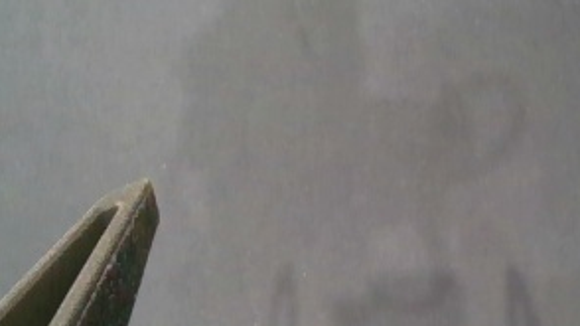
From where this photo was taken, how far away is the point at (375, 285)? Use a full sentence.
In camera coordinates, the point at (375, 285) has a depth of 290 mm.
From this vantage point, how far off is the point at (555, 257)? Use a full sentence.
The distance between the camera and the point at (555, 257) comes out to 279 mm.
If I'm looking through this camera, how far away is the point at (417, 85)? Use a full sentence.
In this image, the depth of the point at (417, 85) is roughly 299 mm.
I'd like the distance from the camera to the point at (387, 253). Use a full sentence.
The point at (387, 253) lies at roughly 291 mm from the camera.
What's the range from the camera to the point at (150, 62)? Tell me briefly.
The depth of the point at (150, 62) is 320 mm.
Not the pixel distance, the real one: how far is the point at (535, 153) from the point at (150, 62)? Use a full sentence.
The point at (535, 153) and the point at (150, 62) sit about 187 mm from each other.
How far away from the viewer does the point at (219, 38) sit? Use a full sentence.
In camera coordinates, the point at (219, 38) has a depth of 317 mm.
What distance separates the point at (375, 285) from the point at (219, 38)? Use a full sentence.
Going straight from the point at (375, 285) to the point at (219, 38) covers 139 mm.
